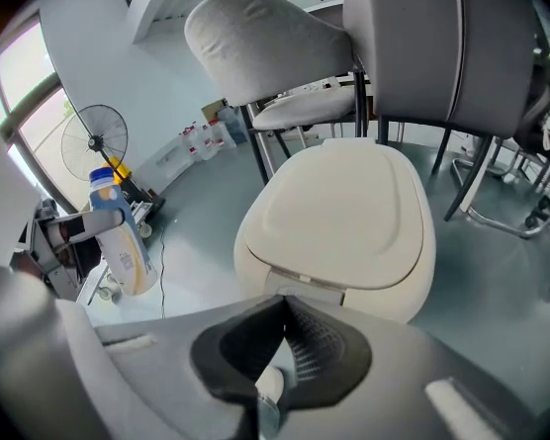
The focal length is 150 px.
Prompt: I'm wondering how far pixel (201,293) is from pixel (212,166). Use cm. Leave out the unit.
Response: 159.0

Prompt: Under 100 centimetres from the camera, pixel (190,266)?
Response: yes

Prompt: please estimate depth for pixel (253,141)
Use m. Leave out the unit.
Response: 0.647

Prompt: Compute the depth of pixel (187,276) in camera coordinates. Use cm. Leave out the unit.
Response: 74.9

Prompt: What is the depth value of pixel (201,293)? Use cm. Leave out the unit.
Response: 65.1

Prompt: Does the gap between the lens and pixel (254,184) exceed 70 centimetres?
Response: yes

